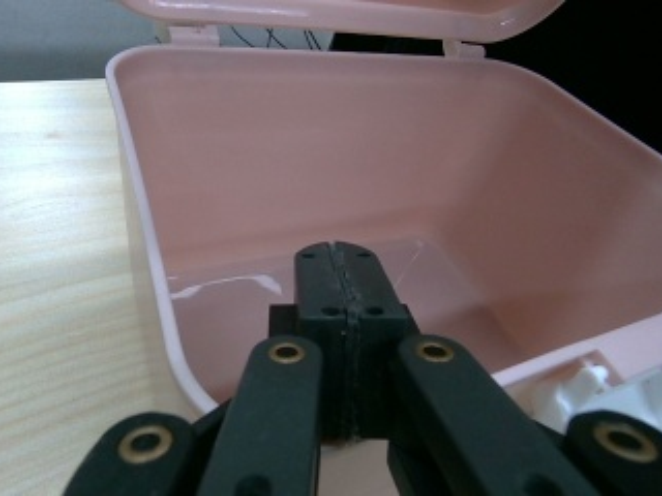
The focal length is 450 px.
Depth reading at the surface at <578, 249>? 23.2cm.
How far is the surface at <44, 100> from where the picture was taken? 34.2cm.
I'd like the distance from the camera to the surface at <358, 257>. 11.1cm.
